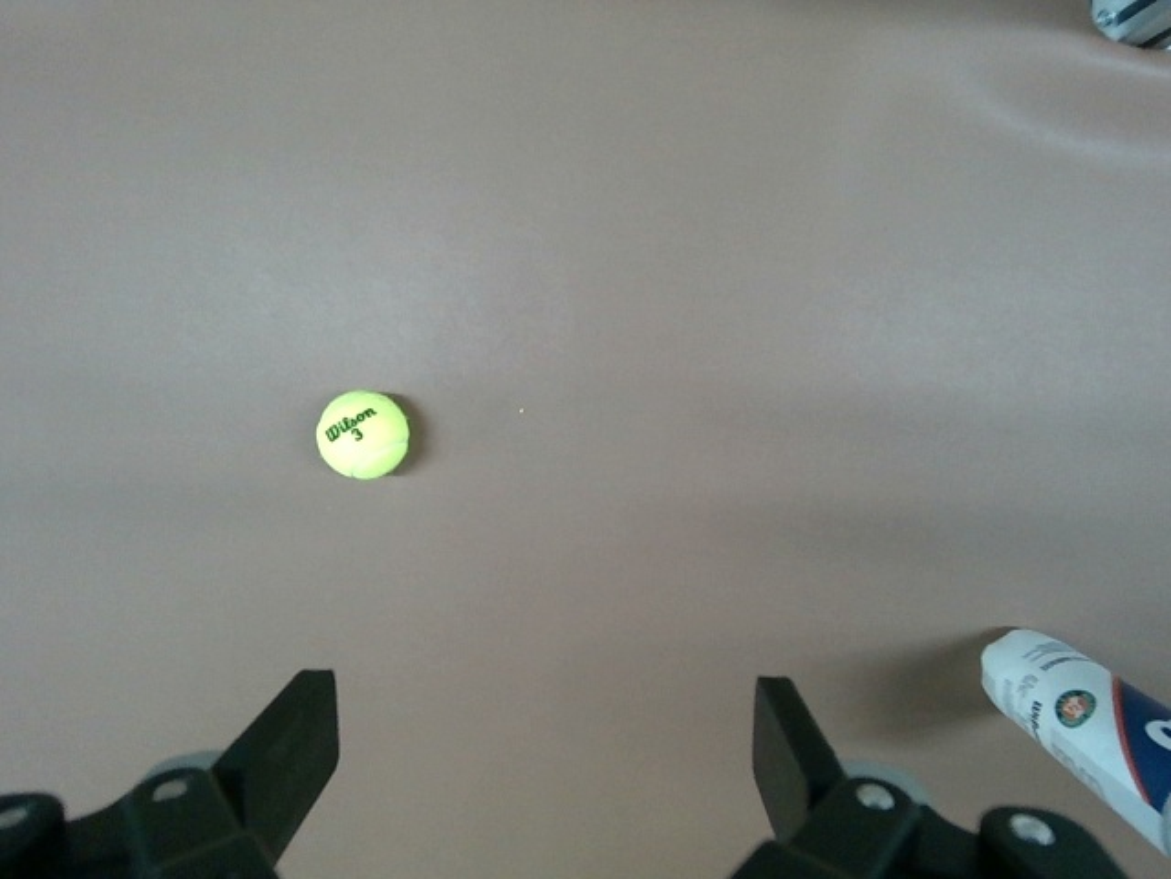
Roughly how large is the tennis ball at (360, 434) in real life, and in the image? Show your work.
Actual size ~ 6.7 cm
Opposite edges: (317, 434), (408, 434)
Size in pixels = 408 - 317 = 91 px
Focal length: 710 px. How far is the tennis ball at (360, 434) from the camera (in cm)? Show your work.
Depth = focal length * actual size / size in pixels = 710 * 6.7 / 91 = 52.3 cm
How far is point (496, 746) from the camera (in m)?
0.62
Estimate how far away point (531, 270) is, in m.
0.56
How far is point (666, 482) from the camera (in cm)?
58.4
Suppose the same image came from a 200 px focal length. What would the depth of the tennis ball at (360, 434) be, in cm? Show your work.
Depth = focal length * actual size / size in pixels = 200 * 6.7 / 91 = 14.7 cm
